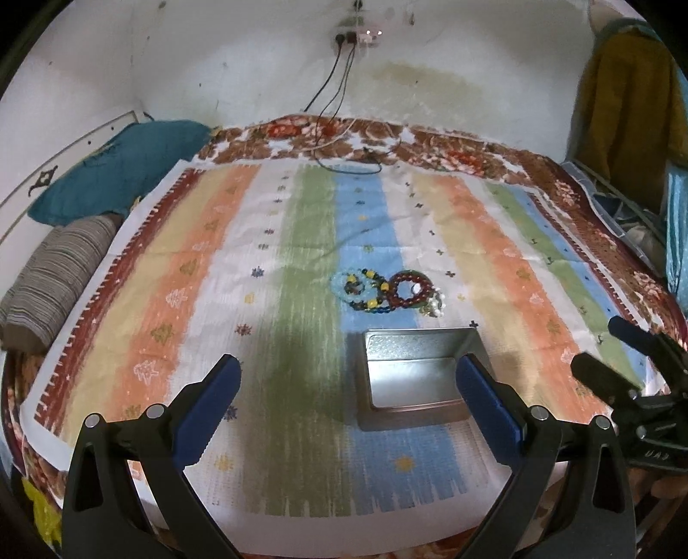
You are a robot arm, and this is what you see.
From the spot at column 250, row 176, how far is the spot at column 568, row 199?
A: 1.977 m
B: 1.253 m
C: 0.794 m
B
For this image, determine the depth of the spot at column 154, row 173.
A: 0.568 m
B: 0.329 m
A
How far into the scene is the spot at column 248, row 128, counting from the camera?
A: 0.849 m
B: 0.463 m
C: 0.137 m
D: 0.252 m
A
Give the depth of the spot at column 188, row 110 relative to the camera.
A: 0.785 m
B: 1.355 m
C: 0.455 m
A
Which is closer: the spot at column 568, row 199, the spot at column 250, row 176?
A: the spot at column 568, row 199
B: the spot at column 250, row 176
B
